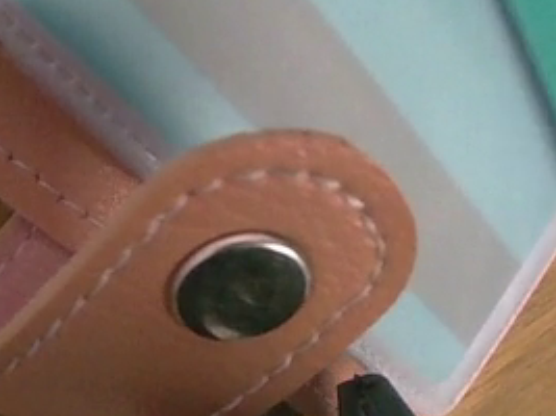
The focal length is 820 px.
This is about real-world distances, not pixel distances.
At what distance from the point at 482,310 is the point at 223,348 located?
0.046 m

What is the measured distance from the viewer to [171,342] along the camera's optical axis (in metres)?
0.067

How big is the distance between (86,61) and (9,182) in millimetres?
13

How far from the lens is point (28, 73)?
65 millimetres

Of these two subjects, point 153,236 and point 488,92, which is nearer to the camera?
point 153,236

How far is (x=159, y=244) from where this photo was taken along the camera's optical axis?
61 mm

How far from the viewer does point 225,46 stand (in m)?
0.072

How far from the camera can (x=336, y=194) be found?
62mm

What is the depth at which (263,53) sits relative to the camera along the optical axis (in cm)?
7.4

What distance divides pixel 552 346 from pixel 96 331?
0.285 ft

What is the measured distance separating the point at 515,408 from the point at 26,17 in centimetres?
9.8

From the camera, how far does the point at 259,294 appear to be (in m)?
0.065

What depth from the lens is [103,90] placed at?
2.67 inches

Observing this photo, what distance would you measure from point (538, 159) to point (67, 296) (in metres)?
0.062

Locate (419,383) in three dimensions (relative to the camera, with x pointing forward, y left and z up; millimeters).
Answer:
(101, -17, -21)

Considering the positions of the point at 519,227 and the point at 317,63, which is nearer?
the point at 317,63

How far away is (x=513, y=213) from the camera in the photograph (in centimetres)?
10.1

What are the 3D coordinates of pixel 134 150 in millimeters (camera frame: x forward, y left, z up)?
(71, 13, 5)

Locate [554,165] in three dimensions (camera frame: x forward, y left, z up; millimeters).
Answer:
(102, -35, 5)

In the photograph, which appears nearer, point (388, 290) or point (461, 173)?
point (388, 290)
